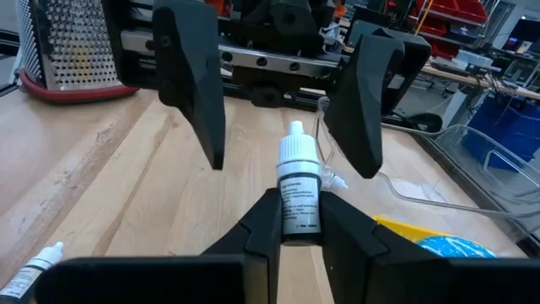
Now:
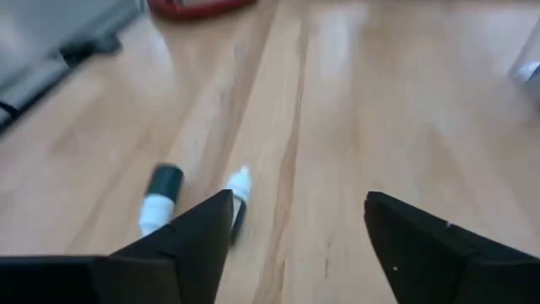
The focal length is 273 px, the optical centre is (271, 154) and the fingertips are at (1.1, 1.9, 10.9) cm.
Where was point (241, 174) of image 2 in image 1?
[55, 247]
